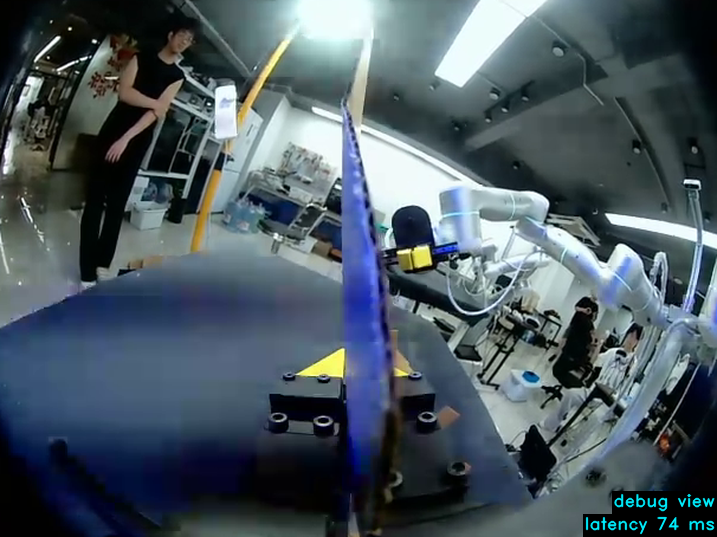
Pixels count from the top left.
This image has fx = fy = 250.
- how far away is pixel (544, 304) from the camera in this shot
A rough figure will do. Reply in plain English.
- About 17 ft.
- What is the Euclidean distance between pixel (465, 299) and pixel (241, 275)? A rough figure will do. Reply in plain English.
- About 4 ft apart.
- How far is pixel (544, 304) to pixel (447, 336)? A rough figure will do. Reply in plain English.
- approx 17 ft
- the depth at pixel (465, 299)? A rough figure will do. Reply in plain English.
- Depth: 5 ft.
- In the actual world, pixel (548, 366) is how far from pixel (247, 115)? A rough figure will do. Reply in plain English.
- roughly 24 ft
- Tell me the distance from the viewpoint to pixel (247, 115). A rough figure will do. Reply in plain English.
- About 11 ft.
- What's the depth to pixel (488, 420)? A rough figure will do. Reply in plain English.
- About 1 ft from the camera.
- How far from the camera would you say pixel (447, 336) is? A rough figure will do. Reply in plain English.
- Pixel (447, 336) sits about 7 ft away.
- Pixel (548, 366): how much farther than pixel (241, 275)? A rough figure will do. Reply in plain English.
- 10 ft farther.
